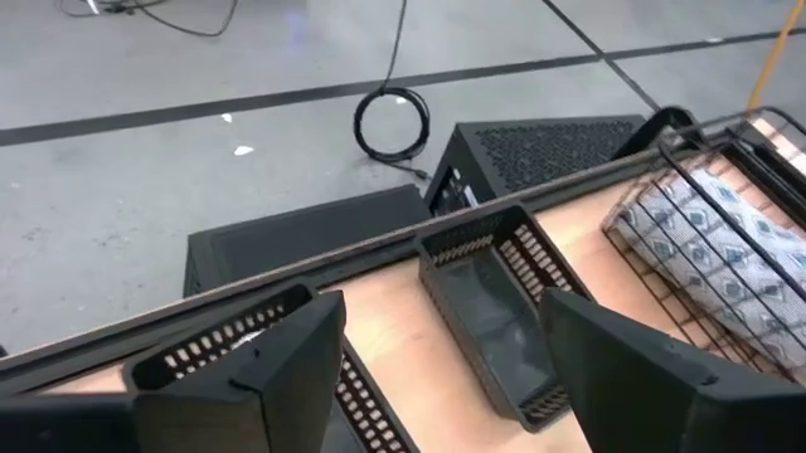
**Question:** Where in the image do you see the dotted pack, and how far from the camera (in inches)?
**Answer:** (705,227), 14.7 in

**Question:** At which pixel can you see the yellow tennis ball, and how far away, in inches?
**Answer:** not found

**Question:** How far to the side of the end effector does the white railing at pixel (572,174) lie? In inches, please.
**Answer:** no white railing in view

